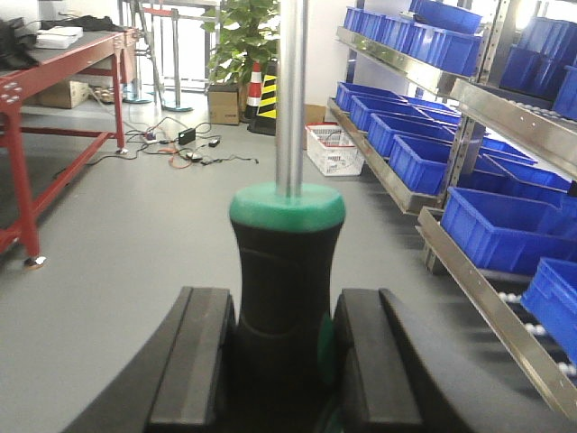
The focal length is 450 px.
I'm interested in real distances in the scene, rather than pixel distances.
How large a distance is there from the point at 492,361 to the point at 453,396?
177.5cm

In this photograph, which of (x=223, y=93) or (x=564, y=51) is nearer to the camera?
(x=564, y=51)

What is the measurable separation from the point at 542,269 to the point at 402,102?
7.063 ft

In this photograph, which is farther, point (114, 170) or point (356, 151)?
point (356, 151)

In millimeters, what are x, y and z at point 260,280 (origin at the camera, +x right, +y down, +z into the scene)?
(-6, 17, 97)

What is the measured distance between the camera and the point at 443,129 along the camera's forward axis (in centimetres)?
265.7

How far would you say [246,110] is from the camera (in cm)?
401.4

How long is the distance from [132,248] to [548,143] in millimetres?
1685

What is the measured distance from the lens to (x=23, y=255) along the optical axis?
1926mm

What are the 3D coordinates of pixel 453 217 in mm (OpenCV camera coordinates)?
(620, 60, 1660)

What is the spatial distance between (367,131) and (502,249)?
144.0cm

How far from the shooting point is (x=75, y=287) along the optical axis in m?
1.769

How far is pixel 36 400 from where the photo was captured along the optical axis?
130.5 cm

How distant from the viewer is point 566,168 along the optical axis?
41.96 inches

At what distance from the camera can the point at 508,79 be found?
6.083ft

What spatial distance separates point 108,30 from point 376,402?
3305mm

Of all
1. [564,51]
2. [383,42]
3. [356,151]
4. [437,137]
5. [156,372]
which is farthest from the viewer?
[356,151]

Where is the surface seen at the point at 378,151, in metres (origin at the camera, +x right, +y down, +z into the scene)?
(0.504, -0.279, 2.463)

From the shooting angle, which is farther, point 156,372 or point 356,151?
point 356,151

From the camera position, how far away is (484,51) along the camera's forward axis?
1.639 metres

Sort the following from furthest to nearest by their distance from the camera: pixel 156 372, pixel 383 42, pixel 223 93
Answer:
pixel 223 93 → pixel 383 42 → pixel 156 372

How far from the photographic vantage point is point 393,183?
7.094ft

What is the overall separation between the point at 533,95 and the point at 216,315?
6.890ft
